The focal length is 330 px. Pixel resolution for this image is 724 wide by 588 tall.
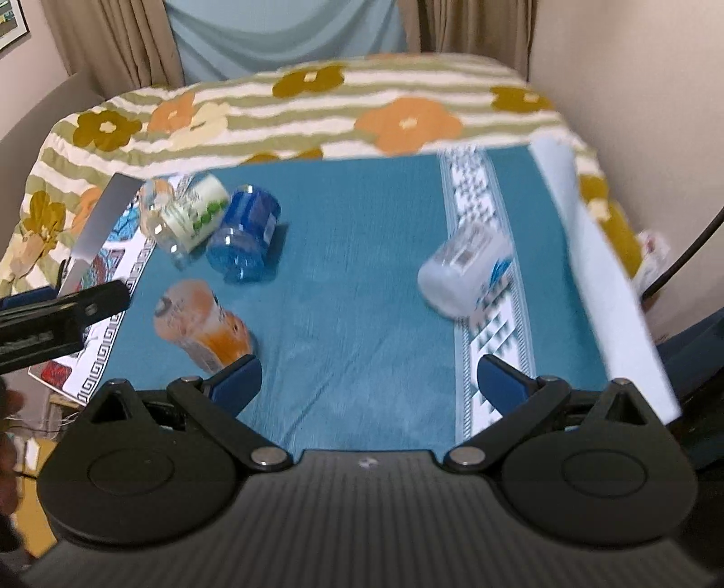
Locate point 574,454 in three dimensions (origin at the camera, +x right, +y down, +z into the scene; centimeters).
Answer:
(4.0, 3.4, 4.9)

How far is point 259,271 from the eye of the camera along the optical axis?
13.48 inches

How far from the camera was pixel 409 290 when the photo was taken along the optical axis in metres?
0.33

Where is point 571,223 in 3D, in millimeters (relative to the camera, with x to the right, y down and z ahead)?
(220, -59, 311)

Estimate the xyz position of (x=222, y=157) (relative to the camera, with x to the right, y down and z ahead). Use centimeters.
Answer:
(-40.2, -34.0, 84.6)

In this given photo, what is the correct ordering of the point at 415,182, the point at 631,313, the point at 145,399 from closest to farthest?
the point at 145,399
the point at 631,313
the point at 415,182

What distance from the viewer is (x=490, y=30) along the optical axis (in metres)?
1.11

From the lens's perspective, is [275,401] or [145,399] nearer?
[145,399]

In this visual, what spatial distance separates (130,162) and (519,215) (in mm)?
1205

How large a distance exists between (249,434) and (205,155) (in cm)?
99.7

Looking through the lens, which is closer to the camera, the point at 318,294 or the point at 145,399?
the point at 145,399

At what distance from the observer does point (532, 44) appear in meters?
1.03

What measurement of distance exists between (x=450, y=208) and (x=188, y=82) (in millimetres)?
1738

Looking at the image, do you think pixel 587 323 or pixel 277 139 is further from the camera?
pixel 277 139

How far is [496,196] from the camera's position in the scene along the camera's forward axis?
0.39 metres

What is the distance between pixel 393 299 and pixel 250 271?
15.1 cm

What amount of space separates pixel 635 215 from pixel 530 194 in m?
0.60

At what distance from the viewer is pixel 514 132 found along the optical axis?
72.6 cm

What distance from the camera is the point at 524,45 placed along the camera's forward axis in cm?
104.5

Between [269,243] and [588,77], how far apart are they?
1.07 meters

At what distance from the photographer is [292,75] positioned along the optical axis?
106.3 cm

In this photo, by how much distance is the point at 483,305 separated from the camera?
30.6 centimetres

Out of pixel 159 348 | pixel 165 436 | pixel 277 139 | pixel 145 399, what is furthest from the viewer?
pixel 277 139
